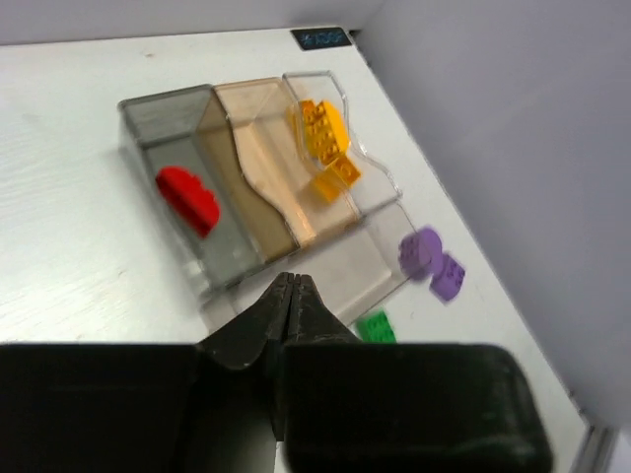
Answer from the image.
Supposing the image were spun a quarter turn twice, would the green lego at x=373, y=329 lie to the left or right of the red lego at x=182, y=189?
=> Left.
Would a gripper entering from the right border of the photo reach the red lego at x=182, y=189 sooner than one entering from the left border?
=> No.
